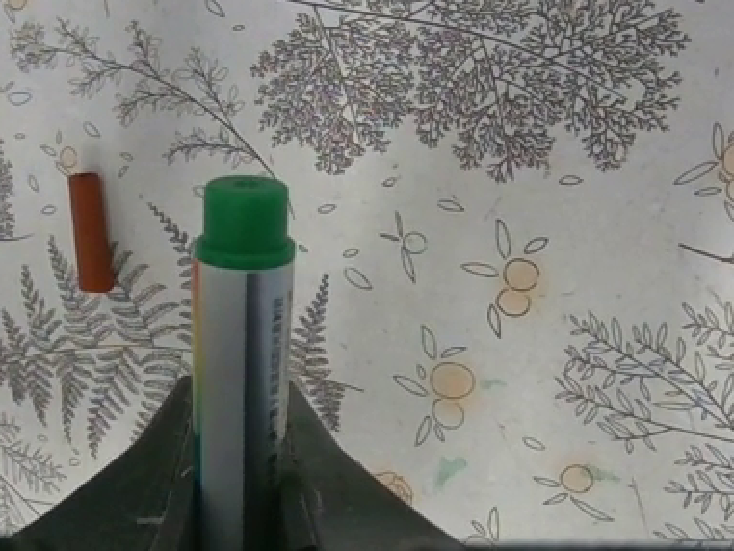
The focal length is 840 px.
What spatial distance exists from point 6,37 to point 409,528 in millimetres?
276

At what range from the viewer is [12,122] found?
0.297 meters

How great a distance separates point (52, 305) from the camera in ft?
0.976

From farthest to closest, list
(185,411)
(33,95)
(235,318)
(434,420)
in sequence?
(33,95) → (434,420) → (185,411) → (235,318)

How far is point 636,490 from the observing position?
9.22 inches

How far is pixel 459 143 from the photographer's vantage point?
9.55 inches

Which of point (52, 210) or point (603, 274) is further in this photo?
point (52, 210)

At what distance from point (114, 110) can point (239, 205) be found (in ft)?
0.683

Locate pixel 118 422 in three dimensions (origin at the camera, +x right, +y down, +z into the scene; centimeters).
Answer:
(-9.0, 5.3, 29.1)

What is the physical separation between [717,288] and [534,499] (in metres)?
0.075

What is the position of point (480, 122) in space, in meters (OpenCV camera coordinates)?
(0.030, -0.043, 0.240)

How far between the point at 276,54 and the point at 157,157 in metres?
0.054

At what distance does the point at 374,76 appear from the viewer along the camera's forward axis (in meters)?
0.249

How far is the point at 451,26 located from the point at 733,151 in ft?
0.261

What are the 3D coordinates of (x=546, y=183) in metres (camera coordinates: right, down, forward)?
(0.047, -0.025, 0.236)

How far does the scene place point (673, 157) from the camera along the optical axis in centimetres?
22.5

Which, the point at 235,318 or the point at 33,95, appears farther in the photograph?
the point at 33,95

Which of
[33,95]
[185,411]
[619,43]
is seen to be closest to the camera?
[185,411]

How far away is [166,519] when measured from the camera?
0.082 metres

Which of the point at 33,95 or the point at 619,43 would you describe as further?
the point at 33,95

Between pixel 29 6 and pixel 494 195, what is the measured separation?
0.181 m

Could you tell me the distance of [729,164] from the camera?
0.221 metres

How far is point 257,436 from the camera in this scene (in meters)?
0.098
